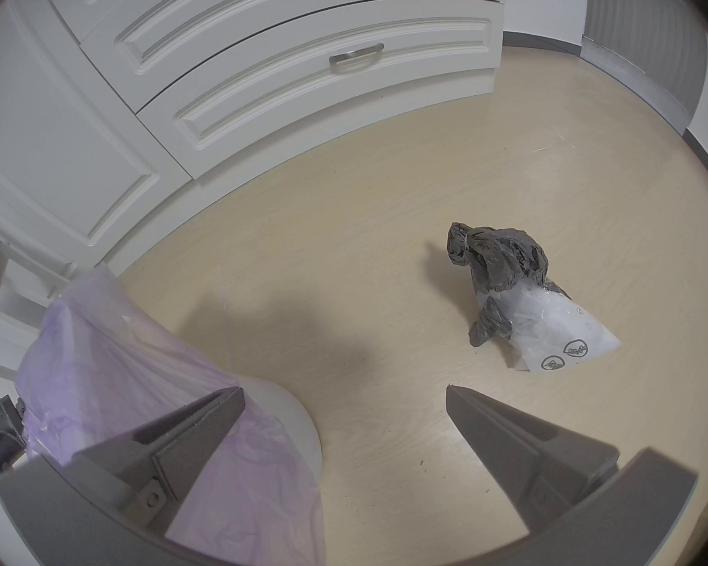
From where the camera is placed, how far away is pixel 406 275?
286 mm

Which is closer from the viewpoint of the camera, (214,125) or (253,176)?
(214,125)

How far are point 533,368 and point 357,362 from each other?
7.79 inches

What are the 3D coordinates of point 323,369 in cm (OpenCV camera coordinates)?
(-3.7, 10.7, 26.0)

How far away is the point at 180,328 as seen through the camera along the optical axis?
32.6cm

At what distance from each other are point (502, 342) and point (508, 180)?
0.900 ft

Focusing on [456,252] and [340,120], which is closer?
[456,252]

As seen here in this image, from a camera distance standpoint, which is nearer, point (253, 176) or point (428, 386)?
point (428, 386)

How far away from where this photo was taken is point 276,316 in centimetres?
30.0

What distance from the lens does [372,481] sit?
0.639 feet

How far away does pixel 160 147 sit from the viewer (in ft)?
0.92

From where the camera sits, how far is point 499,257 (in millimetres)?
153

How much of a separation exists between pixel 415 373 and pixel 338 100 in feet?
1.61

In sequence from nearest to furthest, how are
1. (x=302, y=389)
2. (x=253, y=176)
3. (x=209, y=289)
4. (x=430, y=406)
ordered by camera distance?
(x=430, y=406), (x=302, y=389), (x=209, y=289), (x=253, y=176)

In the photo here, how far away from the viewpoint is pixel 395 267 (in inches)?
11.57

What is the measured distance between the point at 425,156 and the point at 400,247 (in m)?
0.21

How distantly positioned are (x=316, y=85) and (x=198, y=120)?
0.23m

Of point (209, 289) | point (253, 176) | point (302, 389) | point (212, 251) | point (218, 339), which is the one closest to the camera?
point (302, 389)

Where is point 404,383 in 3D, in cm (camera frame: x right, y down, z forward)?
(5.8, 11.4, 23.5)

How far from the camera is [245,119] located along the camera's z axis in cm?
32.4

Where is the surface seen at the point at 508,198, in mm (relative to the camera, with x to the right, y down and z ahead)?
(250, -135, 301)

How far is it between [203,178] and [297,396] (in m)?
0.47

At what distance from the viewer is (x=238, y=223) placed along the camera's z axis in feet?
1.31
